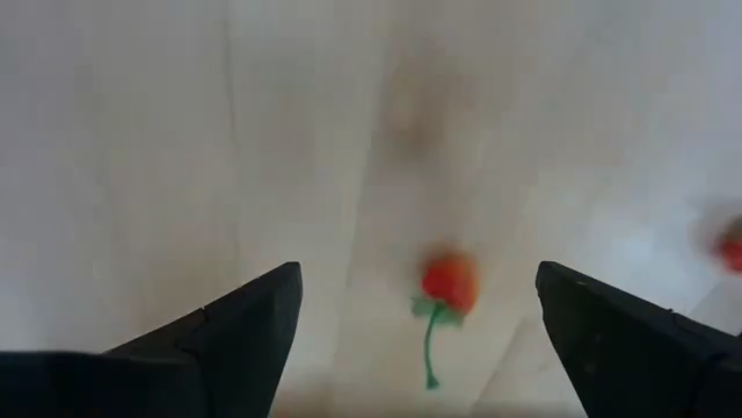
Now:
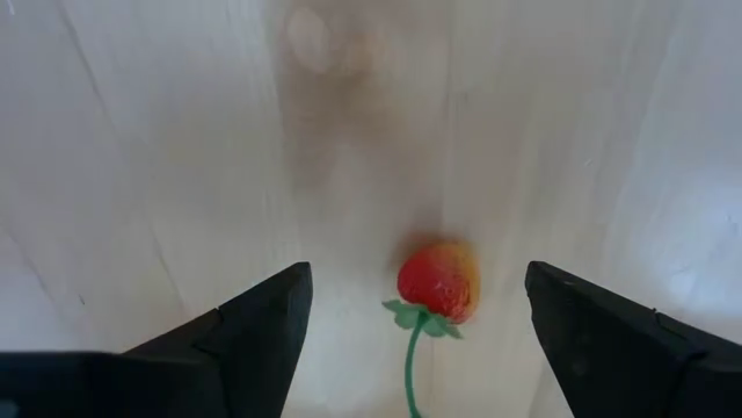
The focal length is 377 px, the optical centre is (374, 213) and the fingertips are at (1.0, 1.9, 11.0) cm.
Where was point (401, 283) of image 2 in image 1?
[425, 283]
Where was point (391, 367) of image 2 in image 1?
[400, 346]
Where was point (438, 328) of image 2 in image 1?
[449, 319]
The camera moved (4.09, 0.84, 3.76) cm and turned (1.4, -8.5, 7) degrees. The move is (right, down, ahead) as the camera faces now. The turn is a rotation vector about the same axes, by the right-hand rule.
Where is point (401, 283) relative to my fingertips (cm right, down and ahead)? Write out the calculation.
Same point in image 1: (425, 283)
Lens distortion: small
With the camera's turn undone = (425, 283) rotated by (-1.4, 8.5, -7) degrees = (493, 285)
Parallax in x = 493 - 401 = 92 px
Pixels from centre = 493 - 374 = 119 px
Depth = (focal length * move right - pixels from centre * move ahead) / parallax = (377 * 4.09 - 119 * 3.76) / 92 = (1541.93 - 447.44) / 92 = 1094.49 / 92 = 11.9 cm
Right of the camera = (x - centre x) * depth / focal length = (401 - 374) * 11.9 / 377 = 0.9 cm
Down from the camera = (y - centre y) * depth / focal length = (283 - 213) * 11.9 / 377 = 2.2 cm
From the fingertips = (right, down, depth) - fingertips = (0.9, 2.2, 11.9) - (1.0, 1.9, 11.0) = (-0.1, 0.3, 0.9) cm
Between the fingers? maybe
